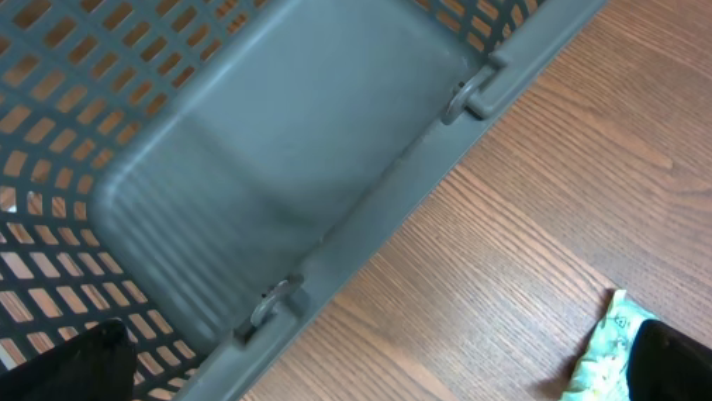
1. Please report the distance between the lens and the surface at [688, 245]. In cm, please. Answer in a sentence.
Looking through the camera, the surface at [688, 245] is about 39.0 centimetres away.
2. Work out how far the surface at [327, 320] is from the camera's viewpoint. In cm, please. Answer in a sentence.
Looking through the camera, the surface at [327, 320] is about 41.9 centimetres away.
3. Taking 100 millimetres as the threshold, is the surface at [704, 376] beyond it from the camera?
no
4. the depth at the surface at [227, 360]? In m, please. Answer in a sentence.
The z-distance from the camera to the surface at [227, 360] is 0.145 metres.
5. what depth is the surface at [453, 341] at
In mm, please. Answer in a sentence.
The surface at [453, 341] lies at roughly 401 millimetres from the camera.
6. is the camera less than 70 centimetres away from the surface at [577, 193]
yes
